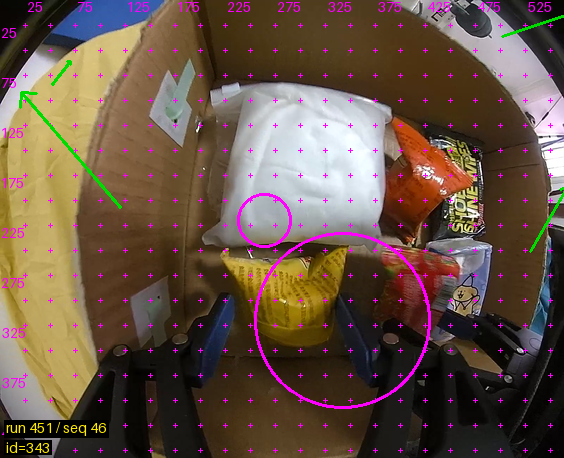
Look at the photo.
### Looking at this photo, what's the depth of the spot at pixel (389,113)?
12.8 centimeters.

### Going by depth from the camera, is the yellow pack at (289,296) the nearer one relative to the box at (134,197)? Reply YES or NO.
NO.

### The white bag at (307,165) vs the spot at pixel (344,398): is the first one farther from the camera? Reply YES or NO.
NO.

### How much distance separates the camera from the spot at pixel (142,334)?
8.8 centimeters.

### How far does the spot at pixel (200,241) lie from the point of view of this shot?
15.3 centimeters.

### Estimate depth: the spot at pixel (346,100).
10.5 centimeters.

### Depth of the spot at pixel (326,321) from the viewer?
11.4 centimeters.

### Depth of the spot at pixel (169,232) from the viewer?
12.1 centimeters.

